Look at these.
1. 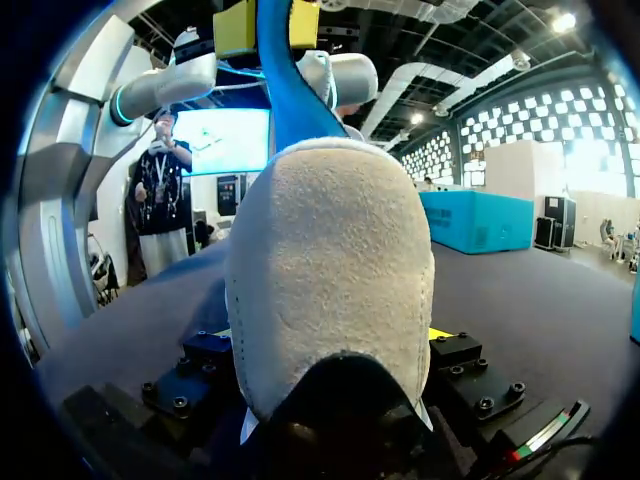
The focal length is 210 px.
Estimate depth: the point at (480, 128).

4.431 meters

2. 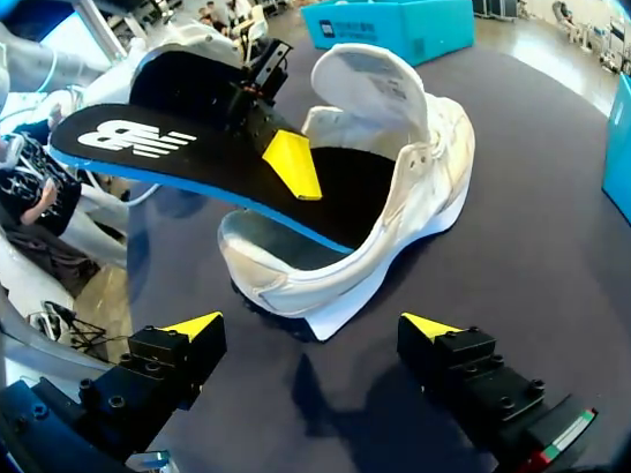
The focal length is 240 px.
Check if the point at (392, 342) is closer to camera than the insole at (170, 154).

no

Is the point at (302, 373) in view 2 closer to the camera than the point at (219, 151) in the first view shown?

yes

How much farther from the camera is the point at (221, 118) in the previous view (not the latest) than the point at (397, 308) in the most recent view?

1.290 meters

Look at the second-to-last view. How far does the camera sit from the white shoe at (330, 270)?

0.063 meters

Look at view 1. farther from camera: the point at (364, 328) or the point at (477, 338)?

the point at (477, 338)

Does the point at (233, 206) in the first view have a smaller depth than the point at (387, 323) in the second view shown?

no

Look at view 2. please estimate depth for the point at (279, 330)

0.210 meters

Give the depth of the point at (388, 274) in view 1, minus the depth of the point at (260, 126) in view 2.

-0.071 meters

